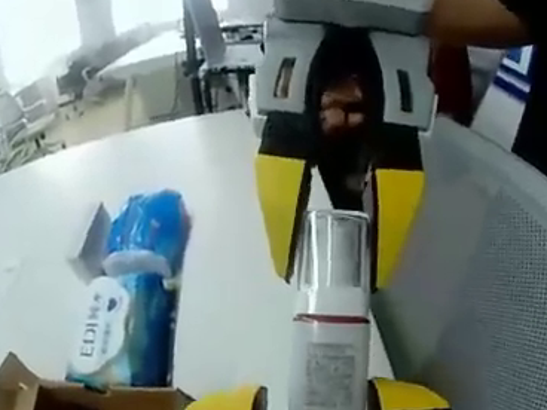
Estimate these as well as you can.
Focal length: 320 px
Of pixel (179, 251) and pixel (410, 121), the camera is closer to pixel (410, 121).
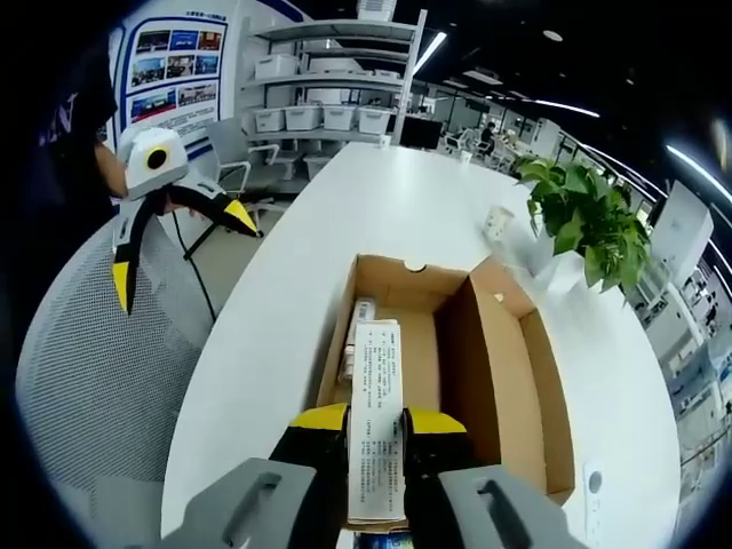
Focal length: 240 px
Of pixel (245, 135) and pixel (519, 313), the camera is closer to pixel (519, 313).
